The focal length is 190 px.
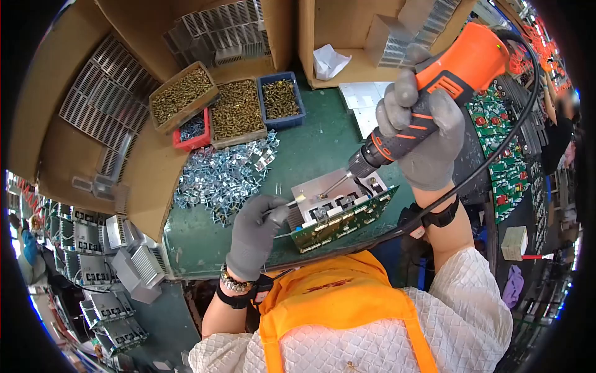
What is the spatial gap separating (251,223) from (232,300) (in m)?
0.148

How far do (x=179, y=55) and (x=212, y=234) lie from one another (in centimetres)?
50.0

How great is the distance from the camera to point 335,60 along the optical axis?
476mm

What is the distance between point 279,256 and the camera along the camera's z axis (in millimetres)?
396

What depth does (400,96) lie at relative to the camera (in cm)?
12.7

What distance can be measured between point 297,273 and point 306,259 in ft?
0.290

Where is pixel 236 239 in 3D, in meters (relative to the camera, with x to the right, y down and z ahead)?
(-0.092, 0.089, 0.265)

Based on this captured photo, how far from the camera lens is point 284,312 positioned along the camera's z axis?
0.710 ft

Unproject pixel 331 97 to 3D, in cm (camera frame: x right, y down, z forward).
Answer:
(9.1, -22.4, 48.1)

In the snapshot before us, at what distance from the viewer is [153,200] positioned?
1.499 ft

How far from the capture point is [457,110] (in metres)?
0.101

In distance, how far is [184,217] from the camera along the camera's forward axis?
0.400 meters

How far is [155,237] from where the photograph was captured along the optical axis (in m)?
0.377

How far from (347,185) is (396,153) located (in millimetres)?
151

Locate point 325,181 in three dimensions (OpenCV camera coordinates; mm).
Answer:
(47, 3, 330)

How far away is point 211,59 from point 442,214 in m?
0.675

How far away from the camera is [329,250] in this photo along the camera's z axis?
399mm
